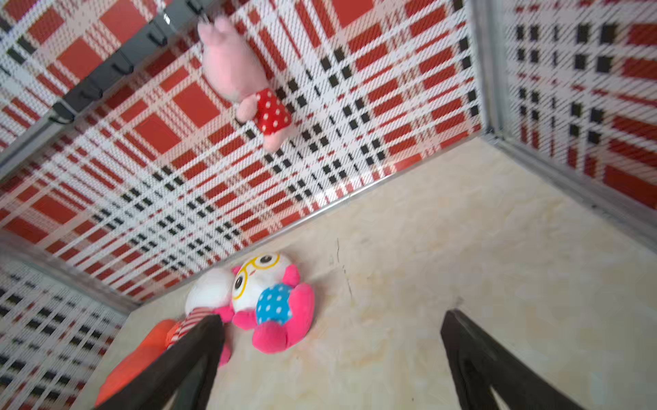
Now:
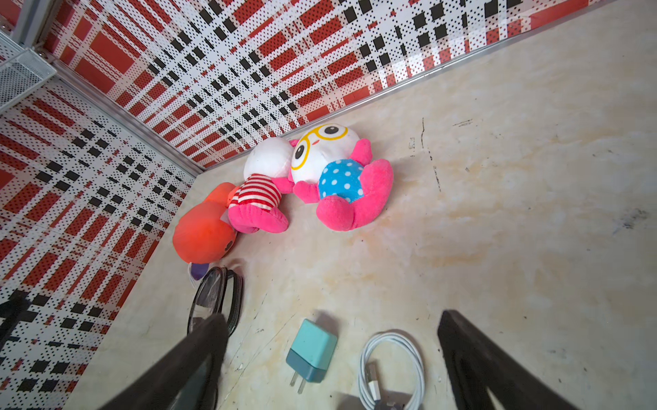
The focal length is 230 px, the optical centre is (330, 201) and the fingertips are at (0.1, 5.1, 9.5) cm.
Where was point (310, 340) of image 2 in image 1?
out of view
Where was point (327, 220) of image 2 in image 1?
[262, 346]
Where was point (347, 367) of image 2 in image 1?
out of view
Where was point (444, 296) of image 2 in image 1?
[361, 396]
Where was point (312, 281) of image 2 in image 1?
out of view
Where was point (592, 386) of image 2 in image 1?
out of view
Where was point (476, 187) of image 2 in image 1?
[374, 293]
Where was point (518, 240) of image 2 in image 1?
[402, 333]
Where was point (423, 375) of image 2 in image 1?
out of view
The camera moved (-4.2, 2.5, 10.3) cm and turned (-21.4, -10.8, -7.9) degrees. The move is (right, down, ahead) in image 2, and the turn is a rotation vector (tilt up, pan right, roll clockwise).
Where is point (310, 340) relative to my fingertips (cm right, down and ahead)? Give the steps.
Match in image 1: out of view, so can't triangulate
Estimated depth ≈ 25.5 cm
Right of the camera ≈ -2.3 cm
Down from the camera ≈ 14.4 cm
Offset = (right, down, depth) - fingertips = (-2.3, 14.4, 25.5) - (0.1, 5.1, 9.5) = (-2.4, 9.3, 16.0) cm
Is that point where the fingertips would close? no
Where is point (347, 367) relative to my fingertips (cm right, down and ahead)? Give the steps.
Match in image 1: out of view, so can't triangulate
Estimated depth ≈ 24.7 cm
Right of the camera ≈ 1.8 cm
Down from the camera ≈ 16.7 cm
Offset = (right, down, depth) - fingertips = (1.8, 16.7, 24.7) - (0.1, 5.1, 9.5) = (1.7, 11.6, 15.2) cm
Is that point where the fingertips would close? no
